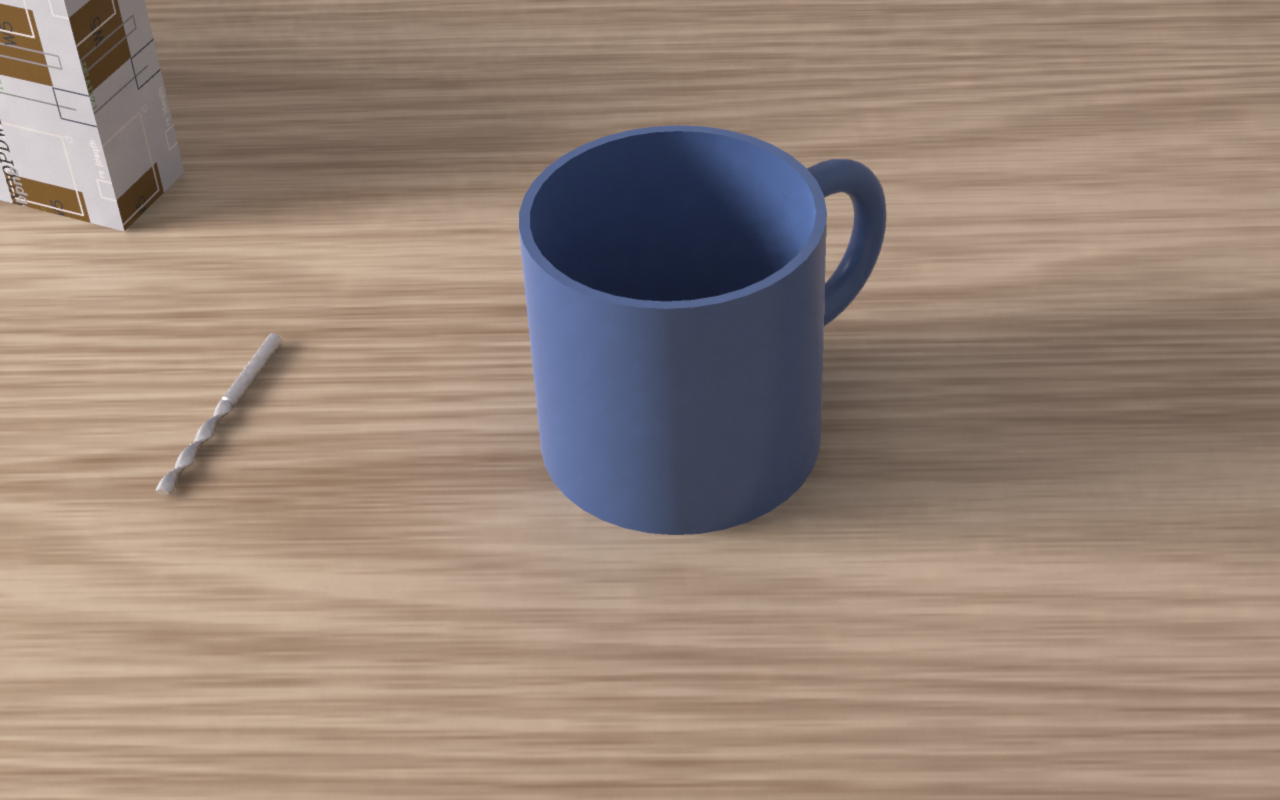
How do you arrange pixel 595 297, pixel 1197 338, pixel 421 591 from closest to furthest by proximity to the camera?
pixel 595 297
pixel 421 591
pixel 1197 338

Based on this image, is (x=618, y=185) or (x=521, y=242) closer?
(x=521, y=242)

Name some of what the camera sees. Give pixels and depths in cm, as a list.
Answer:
- mug [687,371]: 53.4 cm

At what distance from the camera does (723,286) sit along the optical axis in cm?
61.5

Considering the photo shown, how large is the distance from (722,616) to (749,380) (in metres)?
0.065

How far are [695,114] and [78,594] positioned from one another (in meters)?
0.292

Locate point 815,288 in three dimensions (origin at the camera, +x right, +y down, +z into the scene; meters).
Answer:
(0.048, -0.030, 0.547)

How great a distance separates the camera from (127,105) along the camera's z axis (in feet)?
2.226

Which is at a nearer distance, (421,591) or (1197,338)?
(421,591)

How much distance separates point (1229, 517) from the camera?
571 mm

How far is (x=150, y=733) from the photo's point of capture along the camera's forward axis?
1.733ft

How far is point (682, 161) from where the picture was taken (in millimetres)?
587

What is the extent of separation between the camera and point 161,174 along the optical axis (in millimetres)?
707

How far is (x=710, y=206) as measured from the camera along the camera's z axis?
59.6 centimetres

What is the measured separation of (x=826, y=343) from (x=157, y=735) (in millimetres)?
239

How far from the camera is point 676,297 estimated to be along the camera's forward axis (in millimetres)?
621

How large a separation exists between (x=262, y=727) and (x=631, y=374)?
0.441 feet

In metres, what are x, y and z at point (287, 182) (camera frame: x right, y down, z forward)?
(-0.125, -0.077, 0.714)
